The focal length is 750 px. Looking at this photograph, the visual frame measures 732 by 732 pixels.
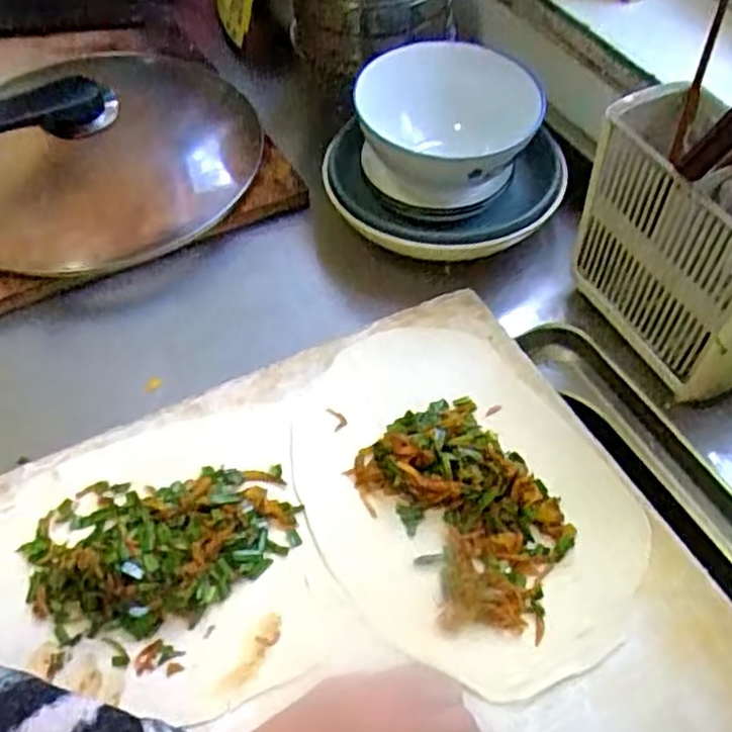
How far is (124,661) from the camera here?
1.371 ft

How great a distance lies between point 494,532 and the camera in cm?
45.2

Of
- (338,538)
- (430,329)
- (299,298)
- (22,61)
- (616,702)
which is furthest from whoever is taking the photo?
(22,61)

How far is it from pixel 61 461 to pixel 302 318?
218 mm

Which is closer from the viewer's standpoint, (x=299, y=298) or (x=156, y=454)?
(x=156, y=454)

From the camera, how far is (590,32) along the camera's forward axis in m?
0.606

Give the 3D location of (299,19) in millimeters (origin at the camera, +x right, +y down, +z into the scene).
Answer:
(-56, -294, 637)

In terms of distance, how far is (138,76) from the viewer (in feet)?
2.198

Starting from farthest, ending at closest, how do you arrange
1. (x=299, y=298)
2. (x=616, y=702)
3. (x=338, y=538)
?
(x=299, y=298) > (x=338, y=538) > (x=616, y=702)

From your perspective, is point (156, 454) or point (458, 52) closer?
point (156, 454)

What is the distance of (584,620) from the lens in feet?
1.417

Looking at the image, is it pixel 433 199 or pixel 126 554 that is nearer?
pixel 126 554

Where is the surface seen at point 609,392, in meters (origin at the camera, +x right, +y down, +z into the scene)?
(0.190, 0.021, 0.584)

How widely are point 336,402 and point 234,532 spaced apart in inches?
4.51

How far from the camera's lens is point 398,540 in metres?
0.462

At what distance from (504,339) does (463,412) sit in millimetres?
78

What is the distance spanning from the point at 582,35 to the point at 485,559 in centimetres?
43.0

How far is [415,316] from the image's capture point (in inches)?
22.15

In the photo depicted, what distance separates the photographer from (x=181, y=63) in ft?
2.211

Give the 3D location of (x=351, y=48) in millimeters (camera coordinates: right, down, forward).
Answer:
(-13, -274, 645)

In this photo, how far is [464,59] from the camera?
0.578m

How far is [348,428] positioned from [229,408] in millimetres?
83

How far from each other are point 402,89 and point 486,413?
0.271 m
